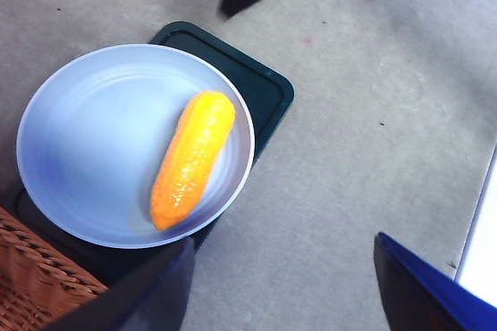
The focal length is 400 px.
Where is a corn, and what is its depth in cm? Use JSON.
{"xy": [191, 157], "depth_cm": 36.1}
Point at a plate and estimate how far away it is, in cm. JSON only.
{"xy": [82, 138], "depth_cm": 38.7}
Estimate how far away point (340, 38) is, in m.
0.51
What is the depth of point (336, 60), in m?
0.49
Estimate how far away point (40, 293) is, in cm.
30.4
